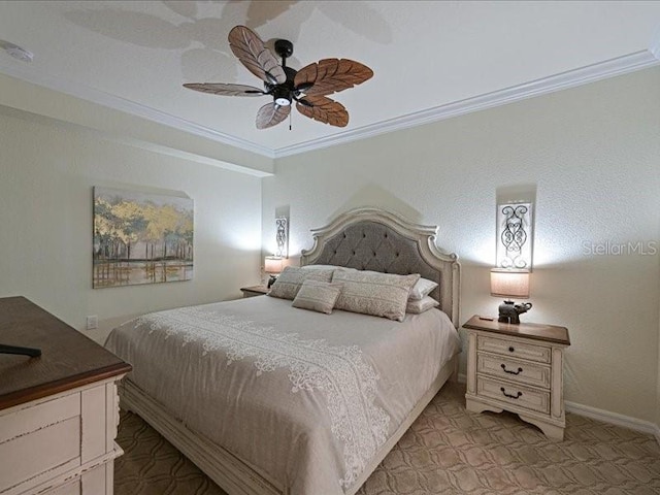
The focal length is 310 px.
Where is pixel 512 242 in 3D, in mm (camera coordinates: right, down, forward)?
(1554, -40, 2674)

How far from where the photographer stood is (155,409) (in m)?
1.97

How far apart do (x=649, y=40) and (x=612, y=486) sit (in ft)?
8.85

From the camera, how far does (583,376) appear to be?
94.8 inches

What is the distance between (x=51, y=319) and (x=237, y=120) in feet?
8.62

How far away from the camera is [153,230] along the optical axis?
3480 millimetres

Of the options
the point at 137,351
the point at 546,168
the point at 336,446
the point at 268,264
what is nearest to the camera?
the point at 336,446

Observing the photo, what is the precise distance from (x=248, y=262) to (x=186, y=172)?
57.9 inches

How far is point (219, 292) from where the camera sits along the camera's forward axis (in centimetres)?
422

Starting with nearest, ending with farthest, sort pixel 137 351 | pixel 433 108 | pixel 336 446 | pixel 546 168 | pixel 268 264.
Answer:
pixel 336 446, pixel 137 351, pixel 546 168, pixel 433 108, pixel 268 264

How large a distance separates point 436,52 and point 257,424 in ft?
8.12

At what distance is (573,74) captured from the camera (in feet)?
7.78

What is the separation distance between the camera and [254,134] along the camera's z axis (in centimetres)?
375

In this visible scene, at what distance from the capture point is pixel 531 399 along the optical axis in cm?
221

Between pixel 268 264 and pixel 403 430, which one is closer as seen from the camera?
pixel 403 430

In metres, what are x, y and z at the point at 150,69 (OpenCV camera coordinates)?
(-1.36, -1.35, 2.37)

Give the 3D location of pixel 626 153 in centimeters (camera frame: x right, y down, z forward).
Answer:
(213, -68, 225)

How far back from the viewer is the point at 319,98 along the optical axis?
203 cm

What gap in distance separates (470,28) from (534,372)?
90.8 inches

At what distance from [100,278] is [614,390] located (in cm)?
452

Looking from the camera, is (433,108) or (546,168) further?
(433,108)

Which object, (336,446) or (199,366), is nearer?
(336,446)

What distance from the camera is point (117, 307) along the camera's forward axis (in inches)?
129
